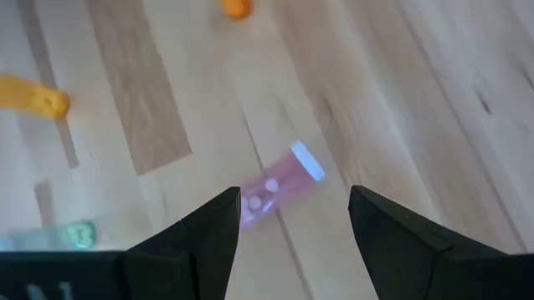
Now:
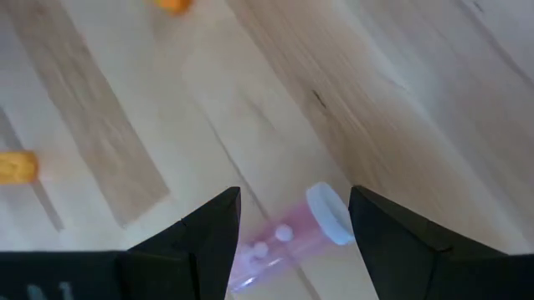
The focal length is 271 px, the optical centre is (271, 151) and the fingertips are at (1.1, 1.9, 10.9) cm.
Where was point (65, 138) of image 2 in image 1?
[104, 90]
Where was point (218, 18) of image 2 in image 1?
[267, 30]
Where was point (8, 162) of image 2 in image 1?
[44, 96]
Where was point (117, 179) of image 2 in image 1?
[145, 133]
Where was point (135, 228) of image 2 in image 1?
[150, 177]
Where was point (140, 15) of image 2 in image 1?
[204, 13]
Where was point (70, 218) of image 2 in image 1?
[88, 158]
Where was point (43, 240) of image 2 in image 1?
[55, 173]
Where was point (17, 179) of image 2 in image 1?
[47, 113]
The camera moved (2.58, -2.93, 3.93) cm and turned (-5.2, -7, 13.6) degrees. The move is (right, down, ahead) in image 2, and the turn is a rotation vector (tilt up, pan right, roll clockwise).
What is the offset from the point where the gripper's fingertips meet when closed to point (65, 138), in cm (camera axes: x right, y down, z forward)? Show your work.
Same point in image 1: (104, 90)
Lens distortion: small
Without the rotation = (104, 90) rotated by (5.2, 7, -13.6) degrees = (132, 104)
Parallax in x = 132 - 65 = 67 px
Pixels from centre = 132 - 271 = -139 px
Depth = (focal length * move right - pixels from centre * move ahead) / parallax = (271 * 2.58 - (-139) * 3.93) / 67 = (699.18 - (-546.27)) / 67 = 1245.45 / 67 = 18.6 cm
Right of the camera = (x - centre x) * depth / focal length = (65 - 271) * 18.6 / 271 = -14.1 cm
Down from the camera = (y - centre y) * depth / focal length = (138 - 151) * 18.6 / 271 = -0.9 cm
From the fingertips = (right, down, depth) - fingertips = (-14.1, -0.9, 18.6) - (1.1, 1.9, 10.9) = (-15.2, -2.8, 7.7) cm
Is that point where the fingertips would close? no
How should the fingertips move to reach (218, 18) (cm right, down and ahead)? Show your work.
Same point in image 1: (267, 30)
Lens distortion: small
Without the rotation = (267, 30) rotated by (5.2, 7, -13.6) degrees = (268, 0)
Parallax in x = 268 - 218 = 50 px
Pixels from centre = 268 - 271 = -3 px
Depth = (focal length * move right - pixels from centre * move ahead) / parallax = (271 * 2.58 - (-3) * 3.93) / 50 = (699.18 - (-11.79)) / 50 = 710.97 / 50 = 14.2 cm
Right of the camera = (x - centre x) * depth / focal length = (218 - 271) * 14.2 / 271 = -2.8 cm
Down from the camera = (y - centre y) * depth / focal length = (18 - 151) * 14.2 / 271 = -7.0 cm
From the fingertips = (right, down, depth) - fingertips = (-2.8, -7.0, 14.2) - (1.1, 1.9, 10.9) = (-3.9, -8.9, 3.3) cm
Is that point where the fingertips would close? no
